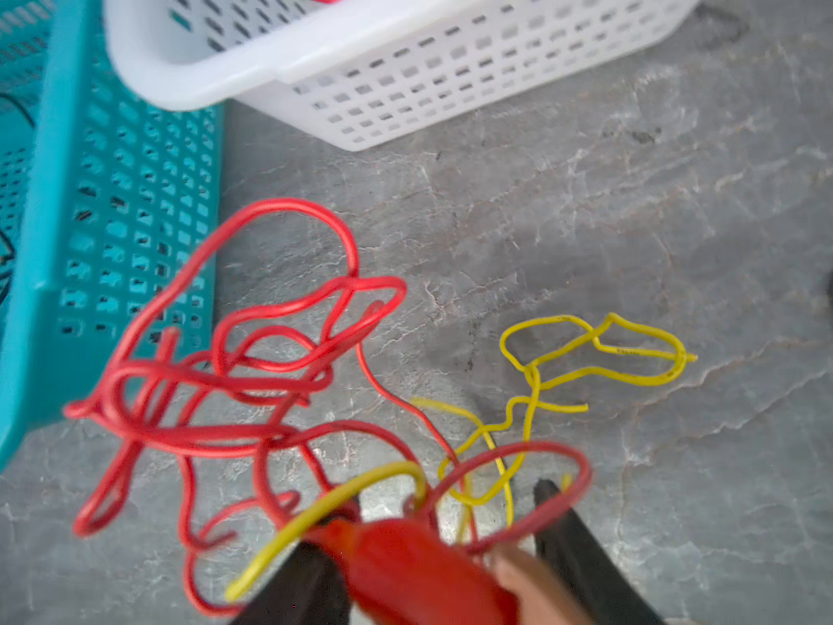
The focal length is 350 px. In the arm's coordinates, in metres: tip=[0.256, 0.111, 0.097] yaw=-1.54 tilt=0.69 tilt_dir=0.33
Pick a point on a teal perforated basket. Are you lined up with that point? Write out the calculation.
Teal perforated basket: at (99, 187)
Where the gripper would land, going straight down: (443, 500)
Gap right in the image ≈ -0.137 m
Gap up in the image ≈ 0.099 m
Image right, in the arm's axes = (cos(yaw), sin(yaw)) = (cos(-1.54), sin(-1.54)) = (0.031, -1.000)
Image up, in the arm's axes = (-sin(yaw), cos(yaw)) = (1.000, 0.031)
Move = gap right × image right + gap up × image up = -0.137 × (0.031, -1.000) + 0.099 × (1.000, 0.031) = (0.095, 0.140) m
Target = tip + move = (0.256, 0.111) + (0.095, 0.140) = (0.351, 0.251) m
Distance to move = √(0.095² + 0.140²) = 0.169 m
Lined up (within 0.02 m)? 0.169 ≥ 0.02, so no
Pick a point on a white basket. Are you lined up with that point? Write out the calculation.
White basket: at (360, 70)
Where the gripper would land, going straight down: (443, 500)
Gap right in the image ≈ -0.034 m
Gap up in the image ≈ 0.138 m
Image right, in the arm's axes = (cos(yaw), sin(yaw)) = (cos(-1.54), sin(-1.54)) = (0.031, -1.000)
Image up, in the arm's axes = (-sin(yaw), cos(yaw)) = (1.000, 0.031)
Move = gap right × image right + gap up × image up = -0.034 × (0.031, -1.000) + 0.138 × (1.000, 0.031) = (0.137, 0.038) m
Target = tip + move = (0.256, 0.111) + (0.137, 0.038) = (0.393, 0.149) m
Distance to move = √(0.137² + 0.038²) = 0.142 m
Lined up (within 0.02 m)? 0.142 ≥ 0.02, so no
